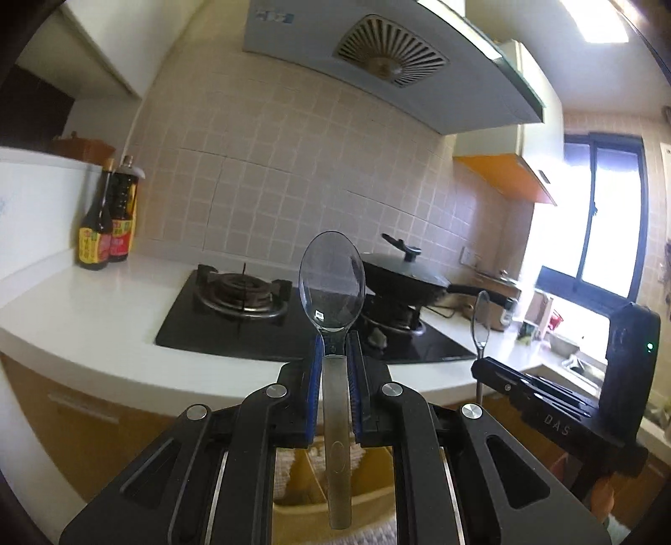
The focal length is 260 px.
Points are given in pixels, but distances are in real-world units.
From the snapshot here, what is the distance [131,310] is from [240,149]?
591mm

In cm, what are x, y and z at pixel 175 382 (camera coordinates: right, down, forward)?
(-19.4, 12.7, 25.0)

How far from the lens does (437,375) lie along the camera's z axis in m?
0.465

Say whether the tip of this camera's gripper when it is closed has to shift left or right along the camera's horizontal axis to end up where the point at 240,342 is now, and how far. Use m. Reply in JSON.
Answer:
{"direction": "left", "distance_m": 0.155}

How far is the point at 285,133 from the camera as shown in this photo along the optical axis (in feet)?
2.446

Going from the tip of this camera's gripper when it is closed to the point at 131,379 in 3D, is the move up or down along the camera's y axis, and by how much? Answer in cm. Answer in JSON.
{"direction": "down", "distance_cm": 8.6}

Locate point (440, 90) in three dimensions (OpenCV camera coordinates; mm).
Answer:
(353, -629, 646)

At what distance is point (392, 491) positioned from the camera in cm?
16.2

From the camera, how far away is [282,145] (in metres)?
0.754

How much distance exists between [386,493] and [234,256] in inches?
30.91

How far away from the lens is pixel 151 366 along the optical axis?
255 millimetres

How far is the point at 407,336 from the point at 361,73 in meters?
0.882

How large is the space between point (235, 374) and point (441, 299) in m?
0.535

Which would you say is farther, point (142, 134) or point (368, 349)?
point (142, 134)

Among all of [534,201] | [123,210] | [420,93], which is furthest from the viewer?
[534,201]

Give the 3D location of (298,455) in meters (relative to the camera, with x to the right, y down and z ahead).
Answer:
(-0.035, 0.168, 0.201)

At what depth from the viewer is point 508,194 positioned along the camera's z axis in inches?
45.42

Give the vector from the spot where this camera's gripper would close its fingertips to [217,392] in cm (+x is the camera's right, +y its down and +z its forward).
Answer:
(-14.2, 10.3, 13.5)

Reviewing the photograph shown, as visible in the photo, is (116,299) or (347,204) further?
(347,204)

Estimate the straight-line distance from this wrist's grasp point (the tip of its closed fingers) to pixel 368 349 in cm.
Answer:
39.0

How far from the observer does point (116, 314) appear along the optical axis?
31.9 cm

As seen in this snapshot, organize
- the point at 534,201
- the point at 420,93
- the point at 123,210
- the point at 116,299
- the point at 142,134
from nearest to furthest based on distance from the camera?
the point at 116,299
the point at 123,210
the point at 142,134
the point at 420,93
the point at 534,201

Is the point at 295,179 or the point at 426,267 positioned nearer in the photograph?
the point at 426,267

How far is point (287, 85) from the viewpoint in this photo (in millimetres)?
690

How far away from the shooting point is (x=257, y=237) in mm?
812

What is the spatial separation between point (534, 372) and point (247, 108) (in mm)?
1301

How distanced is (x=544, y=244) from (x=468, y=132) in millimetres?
857
